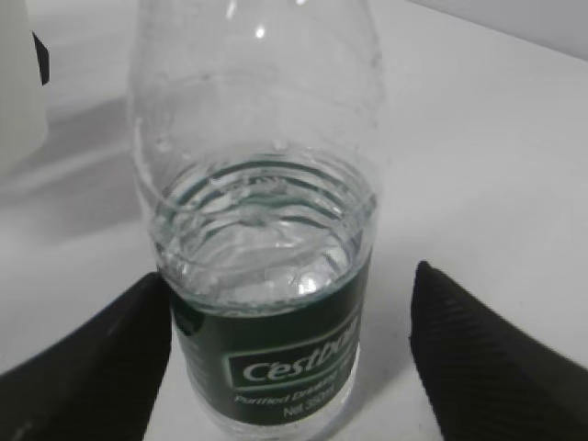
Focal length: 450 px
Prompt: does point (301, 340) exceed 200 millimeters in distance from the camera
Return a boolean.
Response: False

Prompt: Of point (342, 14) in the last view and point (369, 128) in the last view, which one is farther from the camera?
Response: Point (342, 14) in the last view

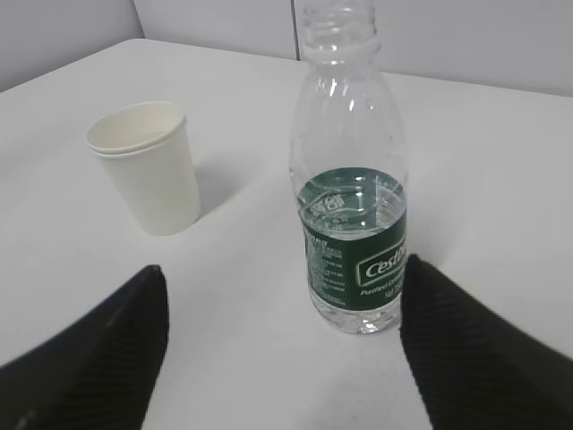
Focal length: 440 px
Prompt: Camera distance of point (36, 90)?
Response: Approx. 732 millimeters

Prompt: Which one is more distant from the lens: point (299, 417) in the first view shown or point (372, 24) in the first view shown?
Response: Point (372, 24) in the first view shown

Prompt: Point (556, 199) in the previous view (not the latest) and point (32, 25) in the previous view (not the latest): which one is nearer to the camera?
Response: Point (556, 199) in the previous view (not the latest)

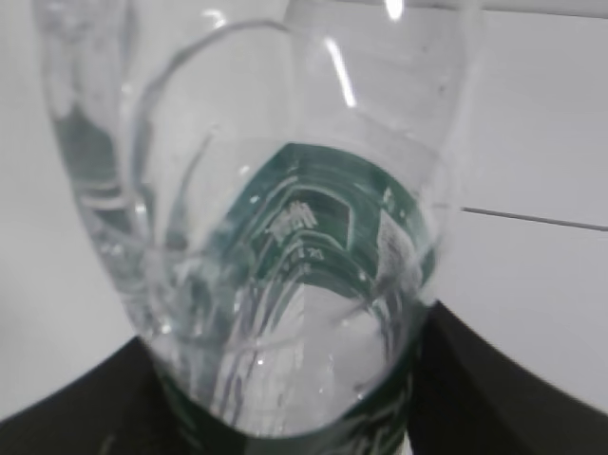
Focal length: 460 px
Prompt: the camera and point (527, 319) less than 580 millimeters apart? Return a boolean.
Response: True

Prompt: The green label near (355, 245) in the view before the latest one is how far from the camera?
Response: Approx. 210 millimeters

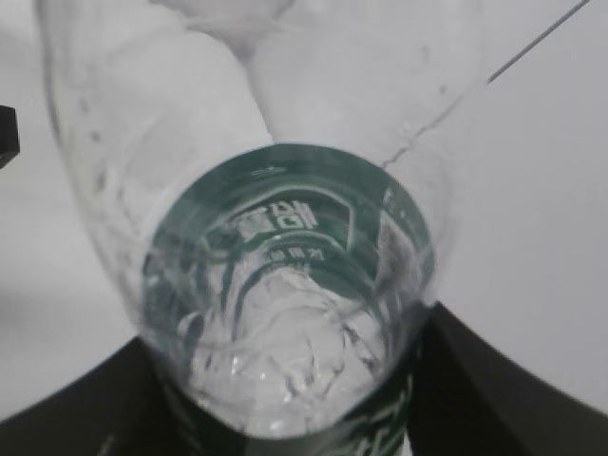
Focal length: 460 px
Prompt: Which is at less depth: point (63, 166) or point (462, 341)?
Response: Point (462, 341)

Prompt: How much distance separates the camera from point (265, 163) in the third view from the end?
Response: Approx. 429 millimeters

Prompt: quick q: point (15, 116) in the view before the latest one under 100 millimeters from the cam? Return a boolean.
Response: False

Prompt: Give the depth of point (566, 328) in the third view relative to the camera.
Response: Approx. 295 millimeters

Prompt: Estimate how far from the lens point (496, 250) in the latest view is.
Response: Approx. 405 millimeters

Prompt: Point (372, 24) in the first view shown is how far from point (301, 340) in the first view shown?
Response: Approx. 429 millimeters

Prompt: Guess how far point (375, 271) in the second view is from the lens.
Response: Approx. 222 millimeters

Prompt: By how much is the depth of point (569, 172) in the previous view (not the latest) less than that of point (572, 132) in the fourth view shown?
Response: 58 millimeters

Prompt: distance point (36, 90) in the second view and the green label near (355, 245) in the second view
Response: Approx. 717 millimeters

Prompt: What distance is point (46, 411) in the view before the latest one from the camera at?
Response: Approx. 67 millimeters

